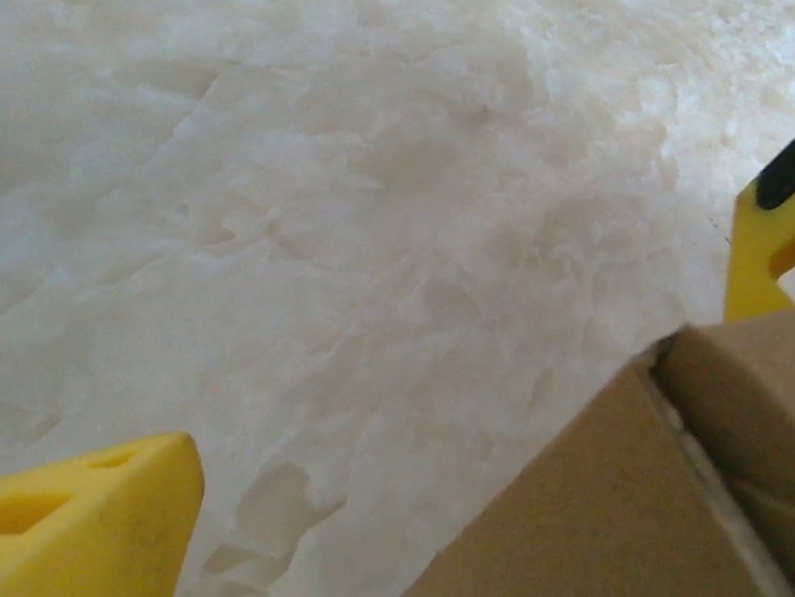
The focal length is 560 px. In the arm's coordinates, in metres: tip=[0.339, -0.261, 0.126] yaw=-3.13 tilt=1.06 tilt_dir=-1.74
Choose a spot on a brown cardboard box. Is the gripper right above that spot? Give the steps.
Brown cardboard box: at (621, 511)
Going straight down, the gripper lands at: (442, 465)
Error right in the image ≈ 0.002 m
Error up in the image ≈ -0.014 m
Image right, in the arm's axes = (cos(yaw), sin(yaw)) = (cos(-3.13), sin(-3.13)) = (-1.000, -0.012)
Image up, in the arm's axes = (-sin(yaw), cos(yaw)) = (0.012, -1.000)
Move = error right × image right + error up × image up = 0.002 × (-1.000, -0.012) + (-0.014) × (0.012, -1.000) = (-0.002, 0.014) m
Target = tip + move = (0.339, -0.261) + (-0.002, 0.014) = (0.337, -0.247) m
Distance to move = √((-0.002)² + 0.014²) = 0.014 m
Lined up (within 0.02 m)? 0.014 < 0.02, so yes
